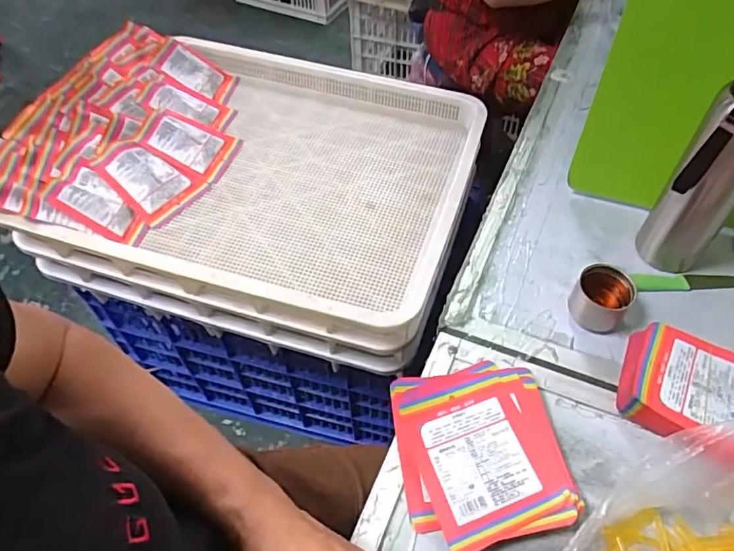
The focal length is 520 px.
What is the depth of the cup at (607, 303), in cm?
58.9
